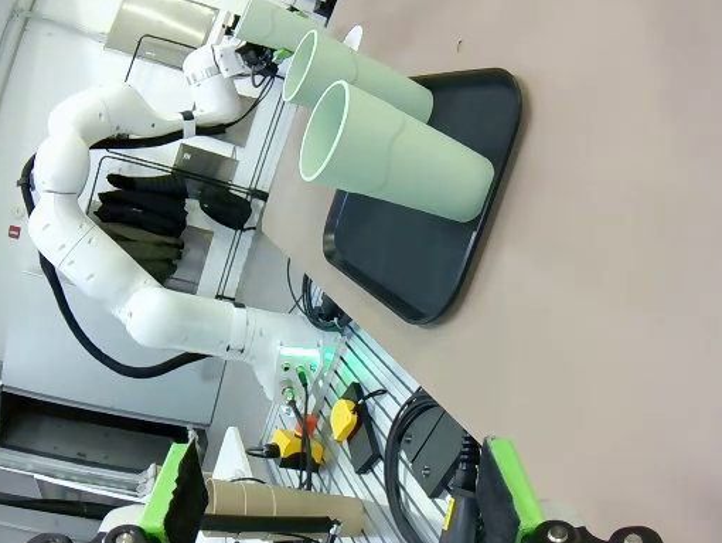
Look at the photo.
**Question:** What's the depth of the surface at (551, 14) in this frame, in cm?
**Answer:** 42.7 centimeters.

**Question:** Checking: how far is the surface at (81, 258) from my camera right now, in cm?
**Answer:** 79.9 centimeters.

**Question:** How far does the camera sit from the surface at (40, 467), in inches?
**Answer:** 124.3 inches.

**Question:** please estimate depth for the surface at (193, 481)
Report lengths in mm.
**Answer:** 124 millimeters.

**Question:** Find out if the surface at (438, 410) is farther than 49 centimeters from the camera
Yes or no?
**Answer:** Yes.

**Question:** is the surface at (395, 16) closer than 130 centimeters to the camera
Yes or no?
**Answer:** Yes.

